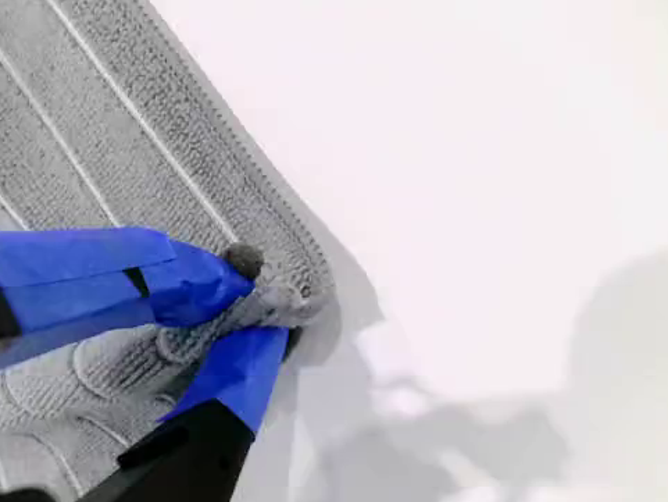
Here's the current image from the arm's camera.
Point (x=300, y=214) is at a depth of 0.168 metres.
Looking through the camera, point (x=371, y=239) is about 0.168 metres away.
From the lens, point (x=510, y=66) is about 0.164 metres away.
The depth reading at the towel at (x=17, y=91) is 0.173 metres.
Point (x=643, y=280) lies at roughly 0.161 metres from the camera.
